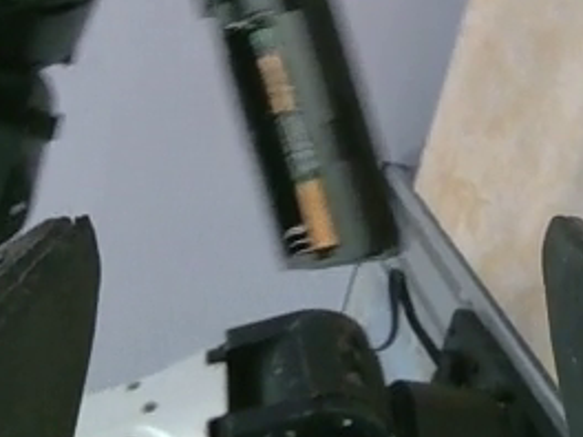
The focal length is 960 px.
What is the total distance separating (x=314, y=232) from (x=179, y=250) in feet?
1.980

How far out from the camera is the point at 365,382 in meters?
0.450

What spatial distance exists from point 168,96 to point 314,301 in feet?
0.703

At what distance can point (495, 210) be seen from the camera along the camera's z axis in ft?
1.869

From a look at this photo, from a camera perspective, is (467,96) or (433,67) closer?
(467,96)

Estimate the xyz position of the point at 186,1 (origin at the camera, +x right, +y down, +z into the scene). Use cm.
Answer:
(-7.6, -15.9, 68.9)

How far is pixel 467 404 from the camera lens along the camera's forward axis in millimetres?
483

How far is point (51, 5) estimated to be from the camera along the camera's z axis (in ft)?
0.985

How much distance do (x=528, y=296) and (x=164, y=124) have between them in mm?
327

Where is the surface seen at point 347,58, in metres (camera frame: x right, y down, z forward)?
(0.010, -0.028, 0.166)

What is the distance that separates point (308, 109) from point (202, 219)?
59.8 cm

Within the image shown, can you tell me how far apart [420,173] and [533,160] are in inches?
6.71

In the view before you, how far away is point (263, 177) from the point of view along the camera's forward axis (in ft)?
0.609

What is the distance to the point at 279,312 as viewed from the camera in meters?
0.805

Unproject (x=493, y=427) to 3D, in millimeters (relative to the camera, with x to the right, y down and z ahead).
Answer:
(100, 101, 479)

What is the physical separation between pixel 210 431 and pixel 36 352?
0.328m

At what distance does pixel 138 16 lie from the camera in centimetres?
68.9

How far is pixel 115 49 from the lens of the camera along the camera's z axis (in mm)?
696

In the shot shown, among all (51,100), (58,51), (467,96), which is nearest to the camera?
(58,51)

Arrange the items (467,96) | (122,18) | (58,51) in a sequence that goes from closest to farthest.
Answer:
(58,51), (467,96), (122,18)

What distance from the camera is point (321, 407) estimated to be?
0.426m

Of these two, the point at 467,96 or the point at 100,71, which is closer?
the point at 467,96
